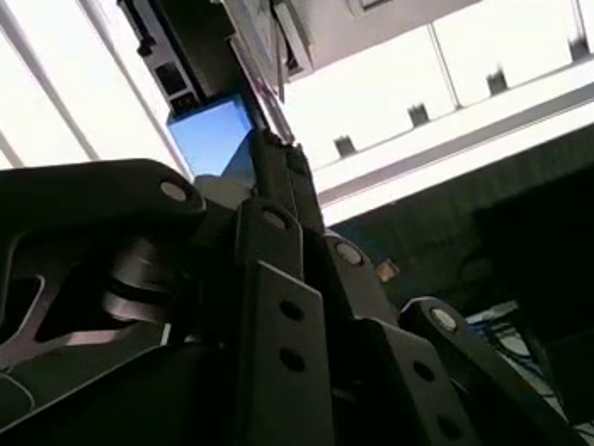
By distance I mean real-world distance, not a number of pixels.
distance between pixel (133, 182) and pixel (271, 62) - 0.11 meters.
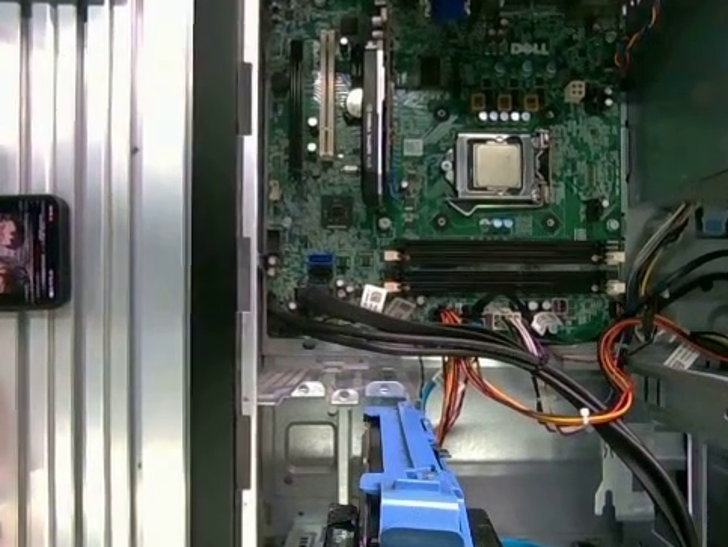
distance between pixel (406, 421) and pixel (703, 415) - 0.20 meters.
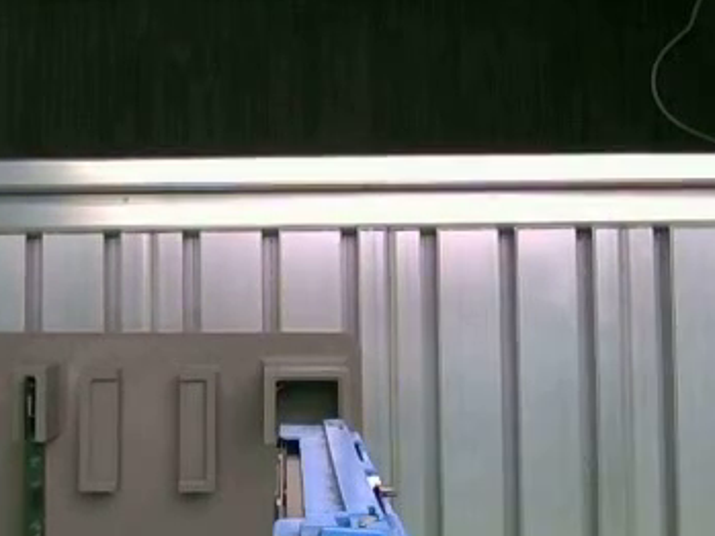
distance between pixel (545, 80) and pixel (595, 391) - 0.94 meters.
